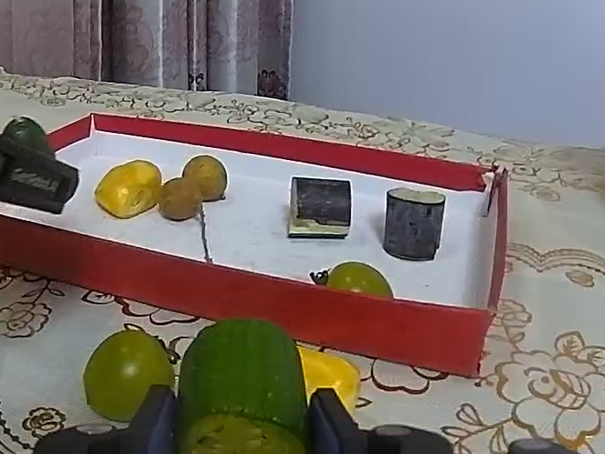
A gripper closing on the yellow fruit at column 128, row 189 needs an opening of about 2 in.
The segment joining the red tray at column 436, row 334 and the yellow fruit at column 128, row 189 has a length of 8 in.
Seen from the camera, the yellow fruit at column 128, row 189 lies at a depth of 16 in.
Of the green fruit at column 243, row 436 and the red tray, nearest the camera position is the green fruit.
